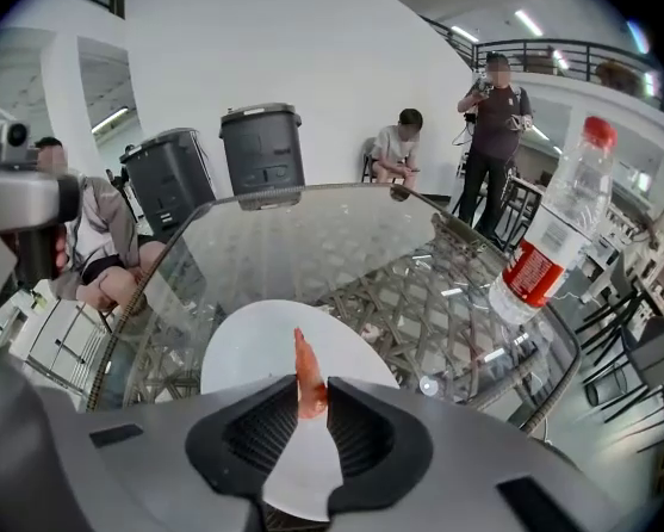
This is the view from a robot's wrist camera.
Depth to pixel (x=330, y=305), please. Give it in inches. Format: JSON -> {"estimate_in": 7.6}
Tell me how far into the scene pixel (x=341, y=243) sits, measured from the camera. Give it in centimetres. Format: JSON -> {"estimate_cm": 28.3}
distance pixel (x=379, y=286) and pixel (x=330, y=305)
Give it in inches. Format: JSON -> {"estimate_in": 2.6}
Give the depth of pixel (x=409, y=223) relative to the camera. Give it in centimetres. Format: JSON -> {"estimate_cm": 35.0}
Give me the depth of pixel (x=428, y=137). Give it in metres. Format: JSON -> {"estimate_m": 1.814}
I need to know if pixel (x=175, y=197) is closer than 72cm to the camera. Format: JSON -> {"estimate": false}
